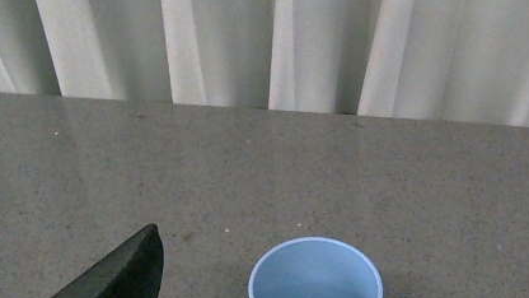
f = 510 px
lateral correction for the blue cup	left
forward gap from the gripper tips along the approach axis to the blue cup (millimetres)	172
Image vertical correction to aim the fingers at the blue cup	down
